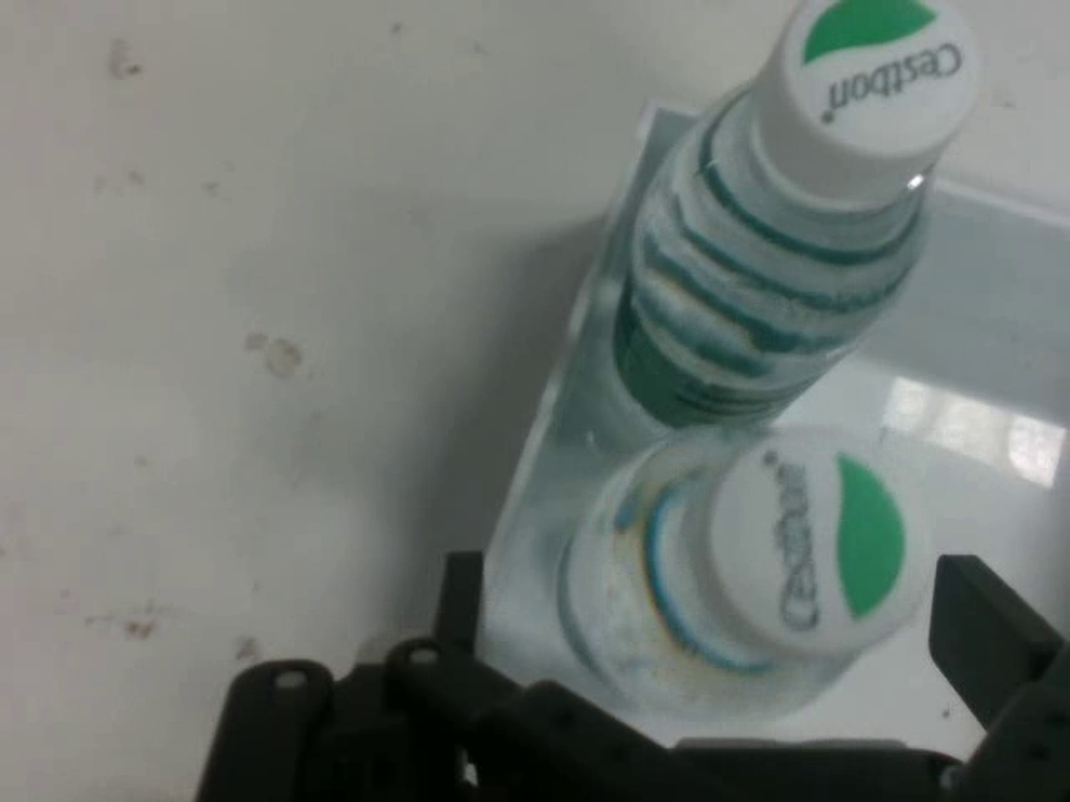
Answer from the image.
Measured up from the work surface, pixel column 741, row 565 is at 0.192 metres.
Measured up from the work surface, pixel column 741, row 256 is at 0.147 metres.
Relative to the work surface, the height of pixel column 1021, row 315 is 0.026 metres.
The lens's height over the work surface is 0.329 metres.
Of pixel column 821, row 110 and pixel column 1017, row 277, pixel column 1017, row 277 is lower.
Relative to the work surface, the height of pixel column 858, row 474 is 0.191 metres.
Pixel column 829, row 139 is 0.185 metres above the work surface.
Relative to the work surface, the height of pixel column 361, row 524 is 0.000 metres.
